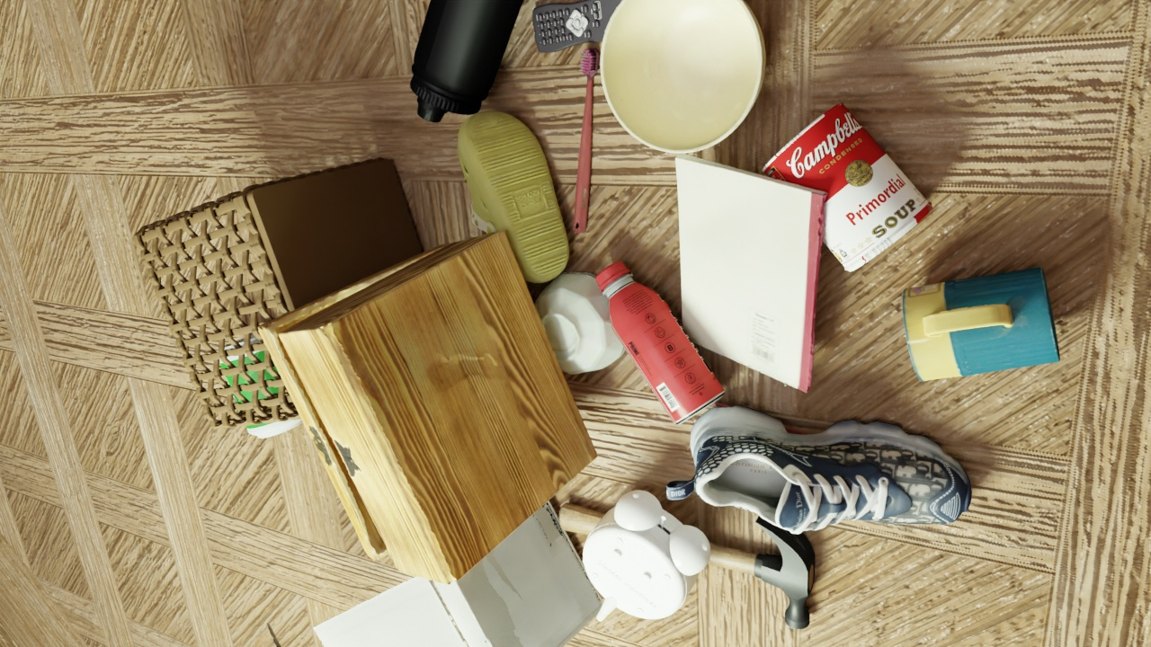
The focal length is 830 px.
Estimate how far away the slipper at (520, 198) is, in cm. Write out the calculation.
Edge pixels: (489, 111), (536, 283)
Real span parallel to the image plane ≈ 19.3 cm
Apparent span = √((536 − 489)² + (283 − 111)²) = 178 px
Depth = focal length × real span / apparent span = 830 × 19.3 / 178 = 90.0 cm
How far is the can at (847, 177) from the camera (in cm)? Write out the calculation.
Edge pixels: (800, 132), (893, 244)
Real span parallel to the image plane ≈ 12.5 cm
Apparent span = √((893 − 800)² + (244 − 132)²) = 146 px
Depth = focal length × real span / apparent span = 830 × 12.5 / 146 = 71.1 cm
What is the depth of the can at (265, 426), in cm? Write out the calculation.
Edge pixels: (232, 345), (277, 435)
Real span parallel to the image plane ≈ 14.6 cm
Apparent span = √((277 − 232)² + (435 − 345)²) = 101 px
Depth = focal length × real span / apparent span = 830 × 14.6 / 101 = 120.0 cm
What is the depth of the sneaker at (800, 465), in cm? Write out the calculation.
Edge pixels: (669, 482), (961, 515)
Real span parallel to the image plane ≈ 27.7 cm
Apparent span = √((961 − 669)² + (515 − 482)²) = 294 px
Depth = focal length × real span / apparent span = 830 × 27.7 / 294 = 78.2 cm
